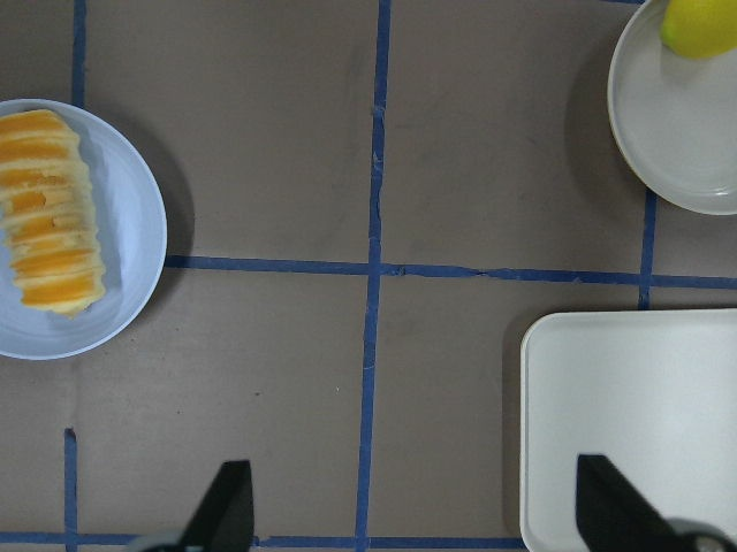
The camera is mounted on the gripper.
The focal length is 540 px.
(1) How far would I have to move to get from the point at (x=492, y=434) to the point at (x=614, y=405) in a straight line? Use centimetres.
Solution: 11.1 centimeters
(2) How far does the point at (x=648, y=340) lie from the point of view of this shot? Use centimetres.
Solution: 47.1 centimeters
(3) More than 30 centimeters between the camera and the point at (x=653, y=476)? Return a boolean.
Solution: True
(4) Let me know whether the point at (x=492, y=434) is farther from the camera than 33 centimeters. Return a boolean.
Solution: True
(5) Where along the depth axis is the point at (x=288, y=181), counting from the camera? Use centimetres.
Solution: 44.5 centimeters
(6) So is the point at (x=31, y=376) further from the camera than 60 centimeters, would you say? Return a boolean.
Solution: False
